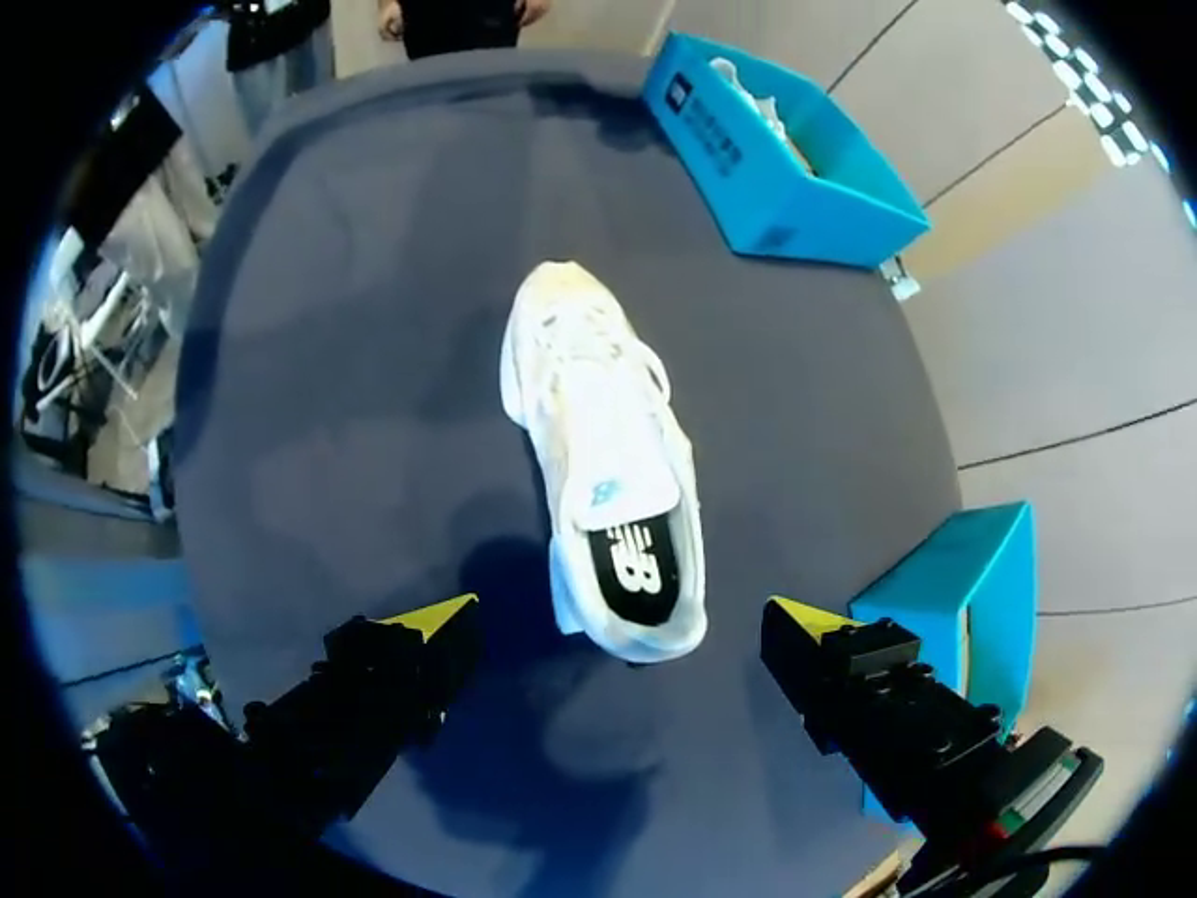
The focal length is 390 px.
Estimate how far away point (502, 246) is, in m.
0.319
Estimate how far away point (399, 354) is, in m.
0.277
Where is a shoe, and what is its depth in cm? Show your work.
Pixel: (603, 449)
Edge pixels: (543, 476), (689, 441)
Size in the image = √((689 - 543)² + (476 - 441)²) = 150 px
Physical size ≈ 8.6 cm
Depth = focal length · physical size / size in the image = 390 · 8.6 / 150 = 22.4 cm
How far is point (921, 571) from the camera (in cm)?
33.7
